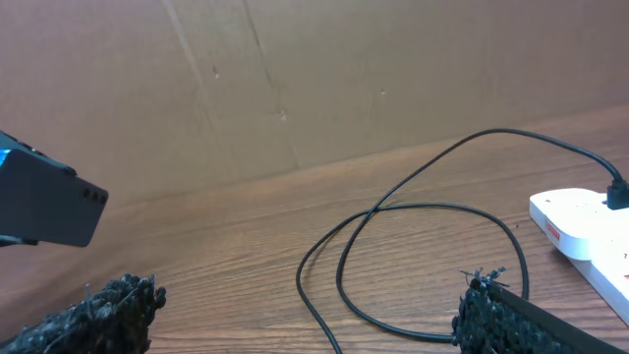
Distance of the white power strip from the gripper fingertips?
The white power strip lies roughly 0.282m from the fingertips.

